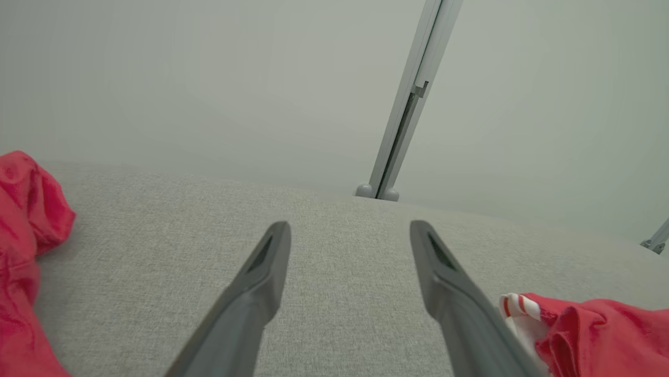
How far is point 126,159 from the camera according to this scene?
0.647 metres

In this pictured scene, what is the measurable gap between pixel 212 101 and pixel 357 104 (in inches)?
11.39

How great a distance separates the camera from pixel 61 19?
0.529 metres

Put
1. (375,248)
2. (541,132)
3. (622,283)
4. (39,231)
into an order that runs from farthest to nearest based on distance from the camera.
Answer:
(541,132) > (622,283) > (375,248) > (39,231)

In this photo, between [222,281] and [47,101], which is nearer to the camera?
[222,281]

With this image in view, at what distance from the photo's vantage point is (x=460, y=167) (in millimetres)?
732

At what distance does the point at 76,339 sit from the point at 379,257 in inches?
8.60

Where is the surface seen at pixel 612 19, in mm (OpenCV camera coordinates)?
(596, -367, 594)

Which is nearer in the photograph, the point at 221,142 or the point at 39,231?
the point at 39,231

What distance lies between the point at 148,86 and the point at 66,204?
452 mm

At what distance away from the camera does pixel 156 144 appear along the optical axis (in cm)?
64.3

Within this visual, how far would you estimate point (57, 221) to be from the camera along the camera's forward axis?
21.0cm

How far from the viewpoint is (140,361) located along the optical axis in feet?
0.519

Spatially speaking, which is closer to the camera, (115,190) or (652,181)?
(115,190)

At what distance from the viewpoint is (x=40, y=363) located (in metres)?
0.135

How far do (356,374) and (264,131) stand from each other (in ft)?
1.821

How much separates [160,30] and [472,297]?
66.4 centimetres

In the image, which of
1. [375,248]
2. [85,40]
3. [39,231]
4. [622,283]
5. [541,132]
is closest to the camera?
[39,231]

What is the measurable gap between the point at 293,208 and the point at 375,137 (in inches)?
15.58

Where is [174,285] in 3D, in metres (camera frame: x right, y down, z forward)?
(-0.110, 0.067, 0.208)

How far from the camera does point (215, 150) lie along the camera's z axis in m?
0.660

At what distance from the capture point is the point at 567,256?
39.4 centimetres

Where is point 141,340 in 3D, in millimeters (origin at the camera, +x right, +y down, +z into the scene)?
(-110, 87, 169)
